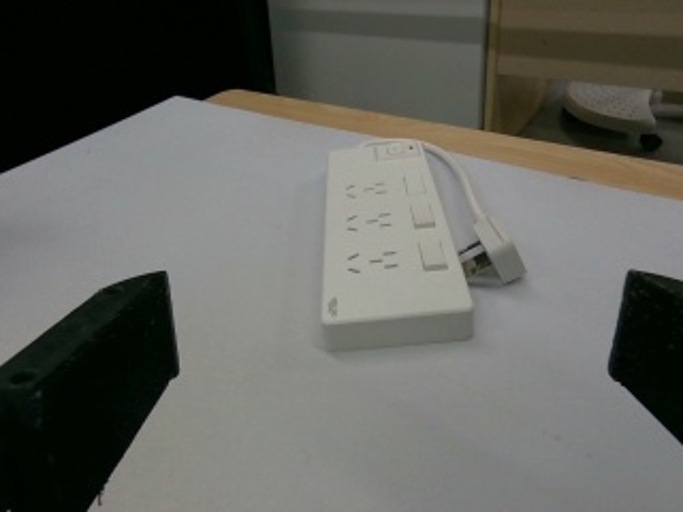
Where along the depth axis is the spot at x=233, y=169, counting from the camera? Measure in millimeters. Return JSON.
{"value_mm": 475}
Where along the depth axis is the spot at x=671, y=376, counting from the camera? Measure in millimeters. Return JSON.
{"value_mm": 80}
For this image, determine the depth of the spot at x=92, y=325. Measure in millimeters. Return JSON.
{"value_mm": 73}
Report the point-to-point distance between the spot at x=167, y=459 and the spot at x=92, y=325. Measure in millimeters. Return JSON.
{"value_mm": 188}
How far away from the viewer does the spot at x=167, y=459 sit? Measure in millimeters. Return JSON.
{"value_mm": 231}
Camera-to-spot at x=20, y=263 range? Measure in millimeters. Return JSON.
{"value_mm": 390}
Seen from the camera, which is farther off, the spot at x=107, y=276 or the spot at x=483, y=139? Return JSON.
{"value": "spot at x=483, y=139"}
